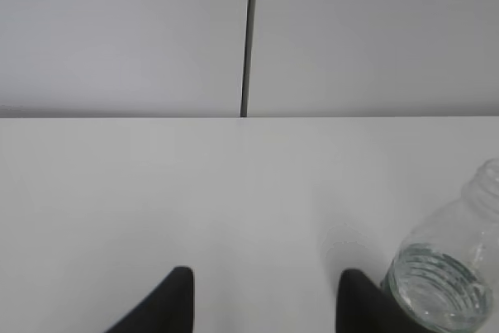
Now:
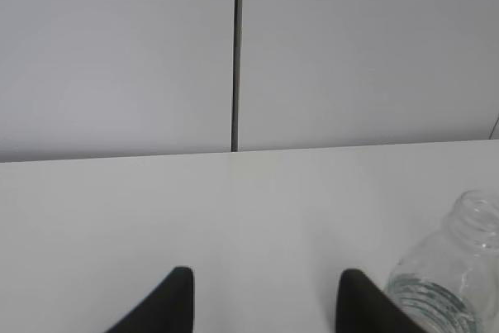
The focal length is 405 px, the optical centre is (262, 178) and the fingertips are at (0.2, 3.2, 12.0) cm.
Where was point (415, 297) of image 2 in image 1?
[424, 267]
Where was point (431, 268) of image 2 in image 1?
[444, 240]
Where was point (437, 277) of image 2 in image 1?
[450, 248]
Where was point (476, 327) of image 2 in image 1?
[486, 299]
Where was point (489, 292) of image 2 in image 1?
out of view
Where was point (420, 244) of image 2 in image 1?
[436, 213]
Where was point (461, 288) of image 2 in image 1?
[474, 261]
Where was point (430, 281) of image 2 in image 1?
[442, 252]
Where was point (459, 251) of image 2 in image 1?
[478, 220]
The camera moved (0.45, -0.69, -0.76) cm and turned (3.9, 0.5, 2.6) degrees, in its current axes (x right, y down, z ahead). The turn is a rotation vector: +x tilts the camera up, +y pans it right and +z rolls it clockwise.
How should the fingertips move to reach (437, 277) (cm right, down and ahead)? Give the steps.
Match in image 1: (450, 248)
Lens distortion: small
Without the rotation = (450, 248) rotated by (-3.9, -0.5, -2.6) degrees = (452, 268)
Parallax in x = 452 − 437 = 15 px
Pixels from centre = 452 − 262 = 190 px
Depth = (focal length × move right − pixels from centre × move ahead) / parallax = (405 × 0.45 − 190 × (-0.76)) / 15 = (182.25 − (-144.4)) / 15 = 326.65 / 15 = 21.8 cm
Right of the camera = (x − centre x) × depth / focal length = (437 − 262) × 21.8 / 405 = 9.4 cm
Down from the camera = (y − centre y) × depth / focal length = (277 − 178) × 21.8 / 405 = 5.3 cm
Offset = (right, down, depth) − fingertips = (9.4, 5.3, 21.8) − (0.2, 3.2, 12.0) = (9.2, 2.1, 9.8) cm
Between the fingers? no
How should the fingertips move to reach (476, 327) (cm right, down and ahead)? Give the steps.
Match in image 1: (486, 299)
Lens distortion: small
Without the rotation = (486, 299) rotated by (-3.9, -0.5, -2.6) degrees = (492, 319)
Parallax in x = 492 − 476 = 16 px
Pixels from centre = 492 − 262 = 230 px
Depth = (focal length × move right − pixels from centre × move ahead) / parallax = (405 × 0.45 − 230 × (-0.76)) / 16 = (182.25 − (-174.8)) / 16 = 357.05 / 16 = 22.3 cm
Right of the camera ≈ 11.6 cm
Down from the camera ≈ 8.1 cm
Offset = (right, down, depth) − fingertips = (11.6, 8.1, 22.3) − (0.2, 3.2, 12.0) = (11.4, 4.9, 10.3) cm
Between the fingers? no
